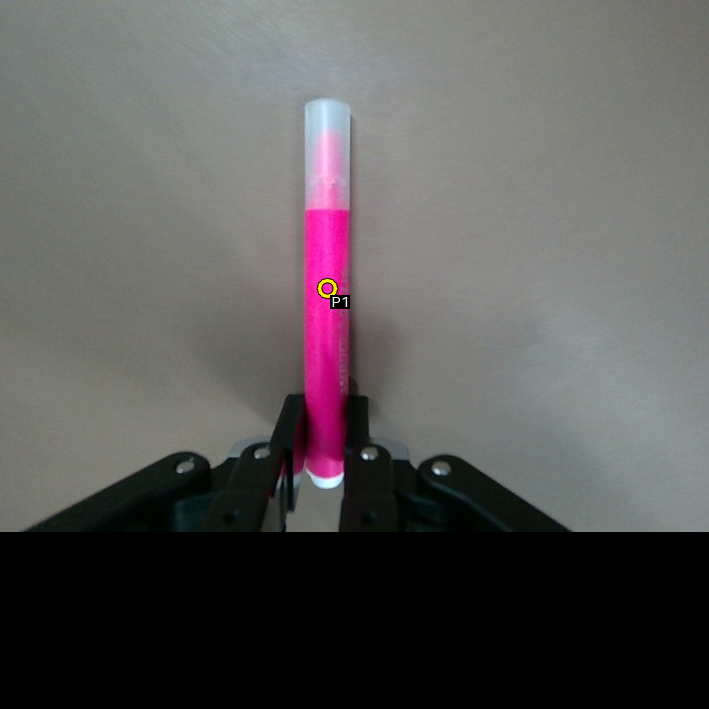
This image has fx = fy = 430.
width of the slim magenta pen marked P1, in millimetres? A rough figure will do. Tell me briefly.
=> Probably around 15 mm.
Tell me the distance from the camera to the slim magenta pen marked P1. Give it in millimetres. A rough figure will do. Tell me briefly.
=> Around 140 mm.
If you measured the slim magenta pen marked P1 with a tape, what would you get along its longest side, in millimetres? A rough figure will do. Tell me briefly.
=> About 129 mm.
